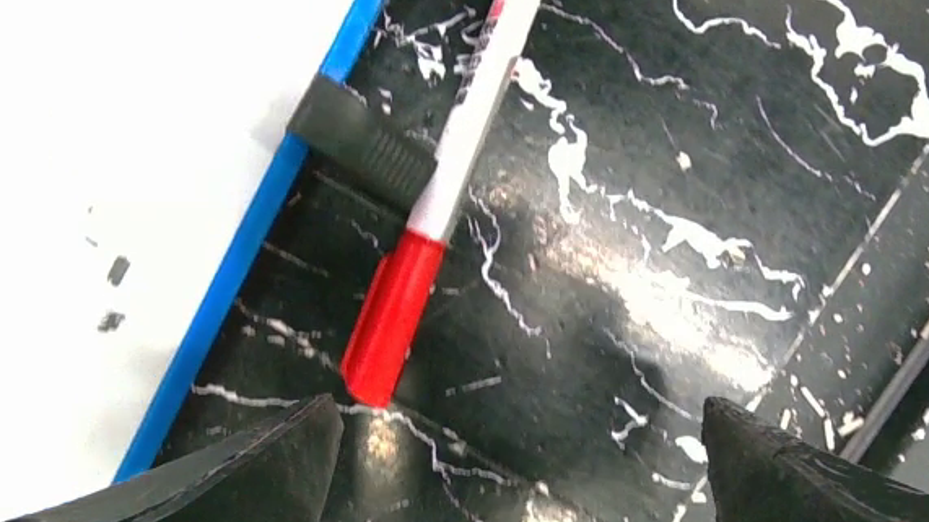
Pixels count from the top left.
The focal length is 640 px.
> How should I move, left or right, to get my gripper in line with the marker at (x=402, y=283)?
Left
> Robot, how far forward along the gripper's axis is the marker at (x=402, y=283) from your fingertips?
1 inch
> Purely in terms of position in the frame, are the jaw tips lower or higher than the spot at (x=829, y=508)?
Higher
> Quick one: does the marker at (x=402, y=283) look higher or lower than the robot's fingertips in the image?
Higher
